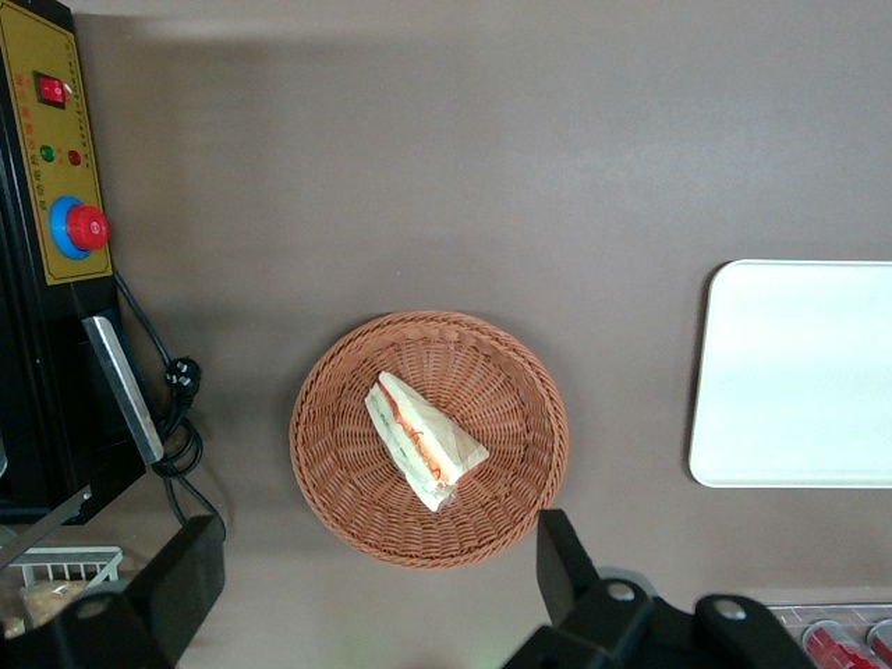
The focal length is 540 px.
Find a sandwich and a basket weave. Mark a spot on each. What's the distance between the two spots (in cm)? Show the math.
Sandwich: pixel (432, 449), depth ~ 51.3 cm
Basket weave: pixel (471, 370), depth ~ 58.7 cm
Difference in the image plane ~ 8.2 cm
Depth difference = 58.7 - 51.3 = 7.4 cm
Straight-line distance = sqrt(difference in the image plane**2 + depth difference**2) = sqrt(8.2**2 + 7.4**2) = 11.0 cm
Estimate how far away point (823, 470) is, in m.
0.632
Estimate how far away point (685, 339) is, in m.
0.599
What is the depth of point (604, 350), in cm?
60.1
